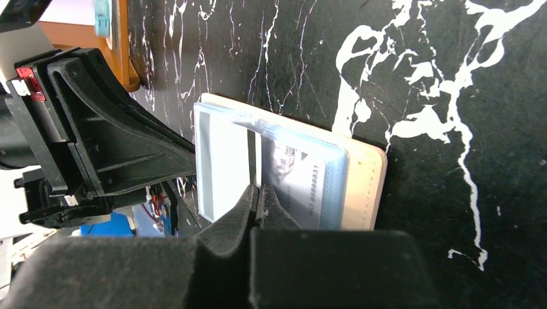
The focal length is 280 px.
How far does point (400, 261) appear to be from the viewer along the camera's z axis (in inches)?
1.24

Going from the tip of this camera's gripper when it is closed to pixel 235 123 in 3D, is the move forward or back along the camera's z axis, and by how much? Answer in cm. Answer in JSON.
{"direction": "forward", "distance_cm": 2.4}

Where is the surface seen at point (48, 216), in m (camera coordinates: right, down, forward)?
(-0.269, 0.071, 0.329)

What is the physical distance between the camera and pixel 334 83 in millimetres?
117

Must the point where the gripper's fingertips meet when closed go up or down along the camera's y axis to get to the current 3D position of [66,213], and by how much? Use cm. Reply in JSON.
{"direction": "down", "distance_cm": 5.1}

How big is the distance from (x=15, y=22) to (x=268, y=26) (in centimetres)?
15.5

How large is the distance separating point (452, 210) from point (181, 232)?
1.147ft

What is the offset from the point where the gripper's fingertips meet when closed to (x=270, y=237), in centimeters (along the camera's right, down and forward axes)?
(0.7, -0.8, -11.5)

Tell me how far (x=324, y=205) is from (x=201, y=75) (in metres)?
0.15

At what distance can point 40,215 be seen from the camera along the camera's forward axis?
326mm

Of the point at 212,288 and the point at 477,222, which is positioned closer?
the point at 212,288

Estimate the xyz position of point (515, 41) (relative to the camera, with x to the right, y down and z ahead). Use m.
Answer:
(0.060, -0.029, 0.069)

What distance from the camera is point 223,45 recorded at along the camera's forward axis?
0.19 meters

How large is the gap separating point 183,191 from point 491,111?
302mm

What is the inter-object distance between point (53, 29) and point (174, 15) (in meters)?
0.29

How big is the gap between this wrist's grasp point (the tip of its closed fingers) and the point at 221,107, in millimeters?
76

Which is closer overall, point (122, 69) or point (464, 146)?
point (464, 146)

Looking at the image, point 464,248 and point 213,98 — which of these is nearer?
point 464,248

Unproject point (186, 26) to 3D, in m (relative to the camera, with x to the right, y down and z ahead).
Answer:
(-0.072, -0.109, 0.230)

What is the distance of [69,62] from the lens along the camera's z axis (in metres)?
0.17

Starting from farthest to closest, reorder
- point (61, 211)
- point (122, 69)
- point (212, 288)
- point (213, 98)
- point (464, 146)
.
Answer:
point (122, 69) > point (61, 211) > point (213, 98) > point (464, 146) > point (212, 288)

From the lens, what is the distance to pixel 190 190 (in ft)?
0.99

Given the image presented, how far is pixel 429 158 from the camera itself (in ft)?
0.30

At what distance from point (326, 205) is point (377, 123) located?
43 millimetres

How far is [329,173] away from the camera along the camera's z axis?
123 millimetres

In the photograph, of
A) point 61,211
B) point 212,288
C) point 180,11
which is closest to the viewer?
point 212,288

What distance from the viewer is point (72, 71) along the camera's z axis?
17.1 centimetres
